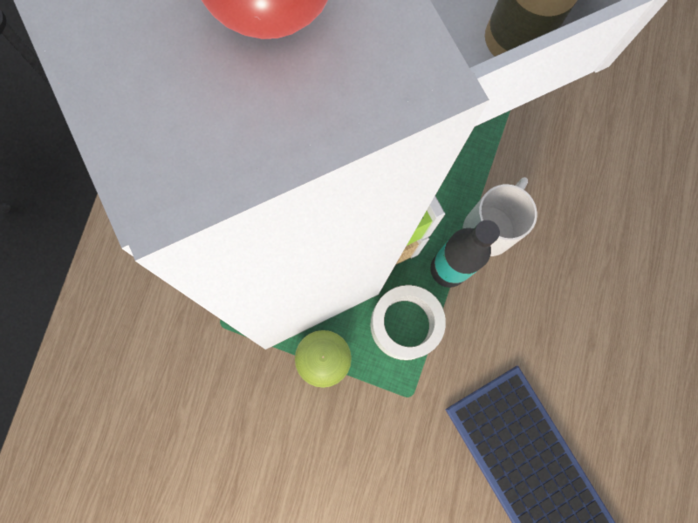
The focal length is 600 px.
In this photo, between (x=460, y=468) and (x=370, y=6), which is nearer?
(x=370, y=6)

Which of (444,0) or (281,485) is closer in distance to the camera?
(444,0)

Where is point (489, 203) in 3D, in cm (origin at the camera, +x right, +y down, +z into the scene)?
(22.4, -9.2, 95.8)

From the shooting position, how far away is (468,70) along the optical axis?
31.3cm

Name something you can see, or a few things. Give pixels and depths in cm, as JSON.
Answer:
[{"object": "mug", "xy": [505, 213], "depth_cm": 97.5}, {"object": "bottle", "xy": [464, 254], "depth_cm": 79.1}]

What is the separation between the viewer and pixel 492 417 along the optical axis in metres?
0.896

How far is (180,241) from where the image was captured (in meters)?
0.288

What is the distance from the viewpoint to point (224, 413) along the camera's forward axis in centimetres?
89.8

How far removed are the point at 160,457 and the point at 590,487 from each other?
24.87 inches

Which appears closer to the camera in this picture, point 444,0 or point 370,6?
point 370,6

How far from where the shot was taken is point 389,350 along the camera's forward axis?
87.9 centimetres

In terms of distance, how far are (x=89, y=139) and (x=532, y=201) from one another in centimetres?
70.0

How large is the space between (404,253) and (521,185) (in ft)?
0.670

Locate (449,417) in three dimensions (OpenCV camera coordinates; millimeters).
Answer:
(152, 234, 907)

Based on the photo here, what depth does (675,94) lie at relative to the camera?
1038 millimetres

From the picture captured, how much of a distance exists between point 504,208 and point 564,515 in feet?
1.526

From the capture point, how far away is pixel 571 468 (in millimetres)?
886

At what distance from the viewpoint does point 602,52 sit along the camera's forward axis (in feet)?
1.388
